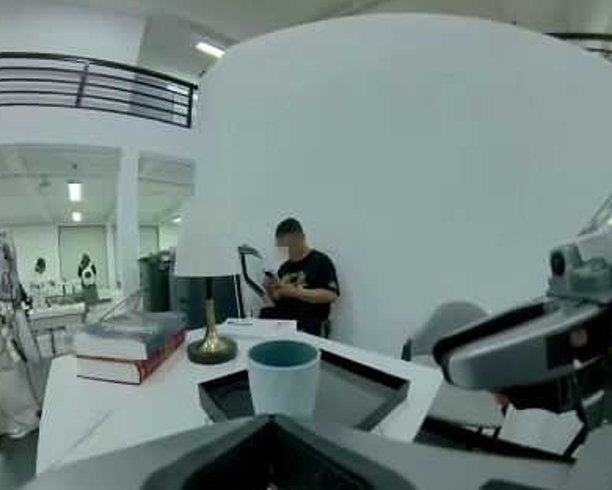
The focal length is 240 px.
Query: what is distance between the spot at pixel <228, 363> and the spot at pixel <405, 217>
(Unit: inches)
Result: ~48.7 inches.
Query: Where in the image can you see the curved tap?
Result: No curved tap in view, so I can't say.
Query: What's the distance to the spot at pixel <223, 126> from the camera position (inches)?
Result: ~99.2 inches.
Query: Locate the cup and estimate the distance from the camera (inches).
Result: <283, 376>, 7.6 inches
